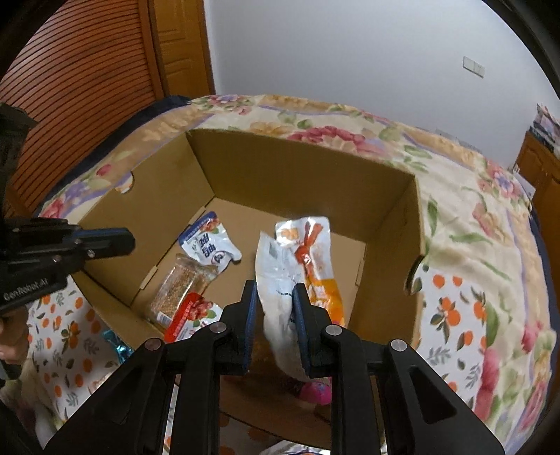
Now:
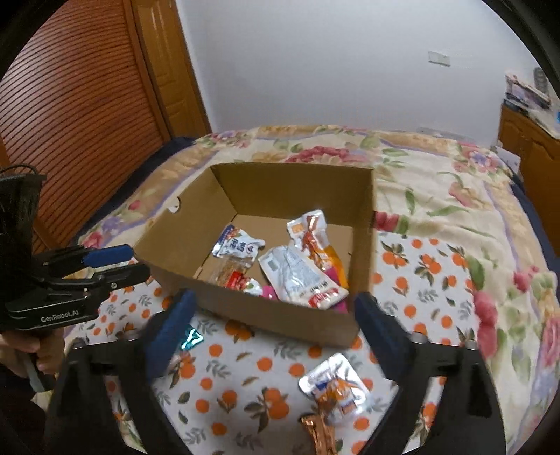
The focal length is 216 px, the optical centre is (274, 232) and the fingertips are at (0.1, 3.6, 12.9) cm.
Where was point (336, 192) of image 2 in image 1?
[353, 194]
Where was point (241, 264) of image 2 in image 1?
[202, 274]
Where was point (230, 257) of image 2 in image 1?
[188, 263]
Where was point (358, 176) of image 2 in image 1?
[390, 178]
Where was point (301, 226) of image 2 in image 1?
[295, 233]
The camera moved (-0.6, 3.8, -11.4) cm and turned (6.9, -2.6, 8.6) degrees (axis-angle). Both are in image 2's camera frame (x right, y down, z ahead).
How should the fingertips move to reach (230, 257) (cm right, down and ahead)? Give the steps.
Match in image 1: (188, 263)
Lens distortion: small
Corrected for the turn = (188, 263) rotated by (-6.9, 2.6, -8.6) degrees = (204, 301)
Disparity in y = 301 − 257 = 44 px
Pixels from centre = 301 − 232 = 69 px
Depth = (focal length × move down − pixels from centre × move ahead) ÷ disparity = (216 × 3.8 − 69 × (-11.4)) ÷ 44 = (820.8 − (-786.6)) ÷ 44 = 1607.4 ÷ 44 = 36.5 cm
Right of the camera ≈ -7.5 cm
Down from the camera ≈ 4.4 cm
From the fingertips = (right, down, depth) − fingertips = (-7.5, 4.4, 36.5) − (0.1, 3.6, 12.9) = (-7.6, 0.8, 23.6) cm
Between the fingers? no
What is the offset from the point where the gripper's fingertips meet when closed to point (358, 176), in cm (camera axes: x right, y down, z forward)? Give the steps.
Match in image 1: (390, 178)
Lens distortion: too large to triangulate
Depth by eye ≈ 31.6 cm
Right of the camera ≈ 13.3 cm
Down from the camera ≈ -8.8 cm
From the fingertips = (right, down, depth) − fingertips = (13.3, -8.8, 31.6) − (0.1, 3.6, 12.9) = (13.2, -12.4, 18.7) cm
Between the fingers? no
